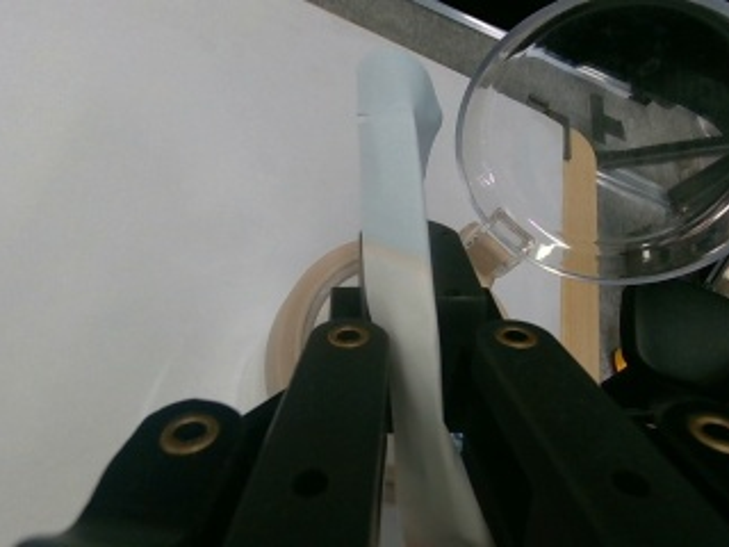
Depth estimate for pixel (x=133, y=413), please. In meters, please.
That's 0.197 m.
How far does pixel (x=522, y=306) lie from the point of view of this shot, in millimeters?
It's roughly 289 mm from the lens.
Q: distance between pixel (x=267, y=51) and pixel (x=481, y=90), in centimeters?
Around 20.3 cm.
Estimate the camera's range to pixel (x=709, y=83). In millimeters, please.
119 mm from the camera.
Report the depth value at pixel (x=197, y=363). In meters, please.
Approximately 0.213 m.
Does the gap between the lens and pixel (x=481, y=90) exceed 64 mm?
Yes
